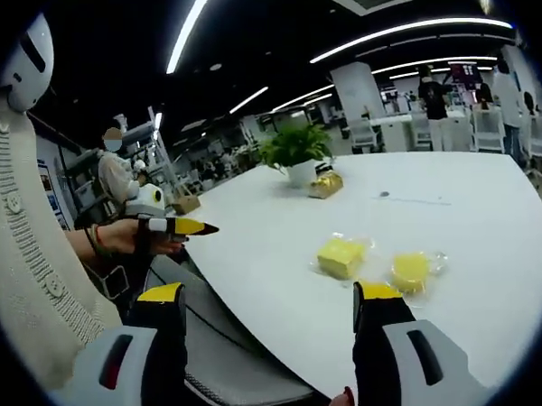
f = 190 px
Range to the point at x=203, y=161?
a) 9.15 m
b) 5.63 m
b
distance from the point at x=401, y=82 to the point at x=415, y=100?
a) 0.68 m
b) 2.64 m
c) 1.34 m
a
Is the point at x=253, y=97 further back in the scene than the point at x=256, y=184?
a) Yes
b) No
a
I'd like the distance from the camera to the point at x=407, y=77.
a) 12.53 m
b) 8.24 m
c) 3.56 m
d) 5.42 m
c
